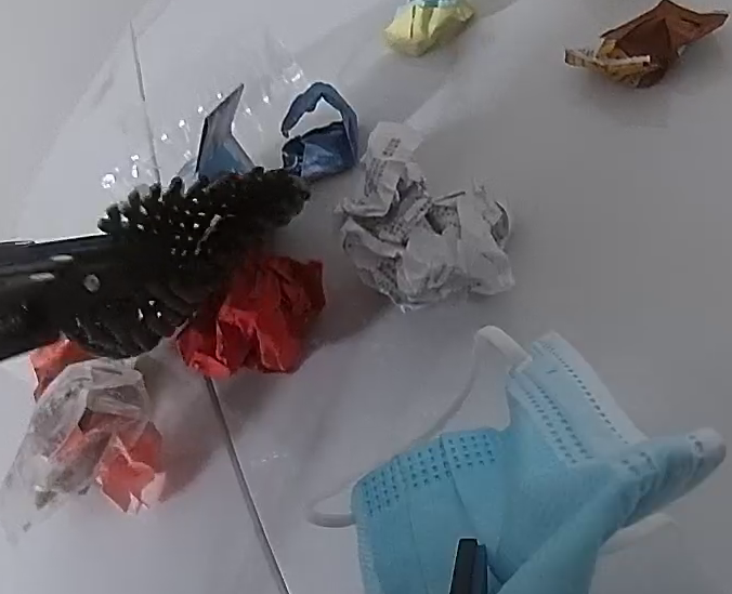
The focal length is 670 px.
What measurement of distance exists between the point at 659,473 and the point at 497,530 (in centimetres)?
4.9

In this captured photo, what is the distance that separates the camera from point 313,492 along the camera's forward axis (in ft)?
0.77

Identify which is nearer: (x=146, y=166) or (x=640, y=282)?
(x=640, y=282)

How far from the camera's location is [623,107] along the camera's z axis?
248 mm

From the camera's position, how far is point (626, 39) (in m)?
0.24

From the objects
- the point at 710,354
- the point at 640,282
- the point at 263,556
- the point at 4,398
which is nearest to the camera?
the point at 710,354

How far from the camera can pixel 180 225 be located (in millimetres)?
214

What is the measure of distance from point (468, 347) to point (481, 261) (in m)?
0.03

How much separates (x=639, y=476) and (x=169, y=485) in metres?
0.24

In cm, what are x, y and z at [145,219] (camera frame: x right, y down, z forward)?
(-7.5, -2.7, 21.5)

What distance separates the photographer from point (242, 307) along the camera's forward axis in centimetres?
24.5

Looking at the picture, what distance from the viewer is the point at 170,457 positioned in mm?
288

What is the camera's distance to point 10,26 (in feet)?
3.02

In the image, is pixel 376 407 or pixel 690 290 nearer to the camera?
pixel 690 290

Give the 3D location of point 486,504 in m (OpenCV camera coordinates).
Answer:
(0.025, 0.043, 0.132)

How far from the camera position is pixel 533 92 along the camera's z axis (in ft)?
0.92

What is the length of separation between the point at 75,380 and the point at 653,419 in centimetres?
22.6

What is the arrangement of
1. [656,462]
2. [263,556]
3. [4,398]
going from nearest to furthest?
1. [656,462]
2. [263,556]
3. [4,398]

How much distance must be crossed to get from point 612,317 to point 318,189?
0.539ft

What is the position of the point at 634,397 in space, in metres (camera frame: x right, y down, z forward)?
(0.081, 0.030, 0.188)

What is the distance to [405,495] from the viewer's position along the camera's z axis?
0.14 meters

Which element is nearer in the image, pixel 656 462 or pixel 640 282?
pixel 656 462

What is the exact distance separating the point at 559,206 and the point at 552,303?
42mm
